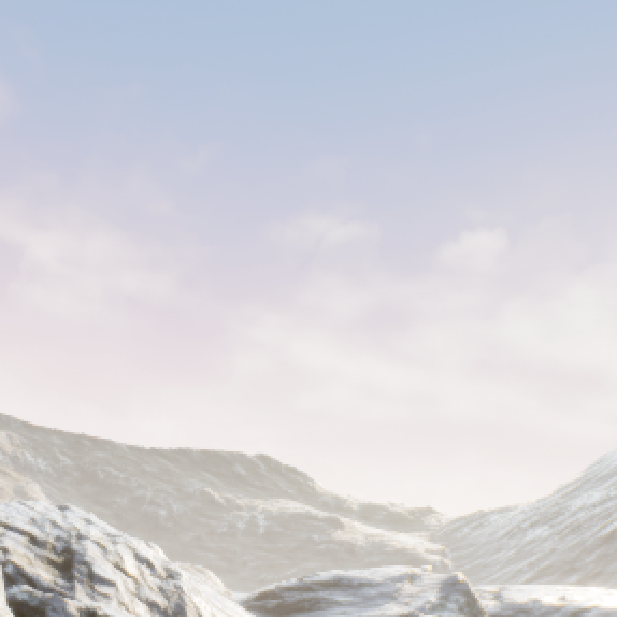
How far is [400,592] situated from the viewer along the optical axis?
3457 cm

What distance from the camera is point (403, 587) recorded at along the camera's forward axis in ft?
116

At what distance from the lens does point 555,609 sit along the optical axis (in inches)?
1471

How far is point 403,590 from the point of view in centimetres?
3495

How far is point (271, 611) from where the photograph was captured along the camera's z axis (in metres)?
35.9

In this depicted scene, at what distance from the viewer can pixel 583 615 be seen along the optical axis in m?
36.6

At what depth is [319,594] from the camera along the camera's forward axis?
35.4 m

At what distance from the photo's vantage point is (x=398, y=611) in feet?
104
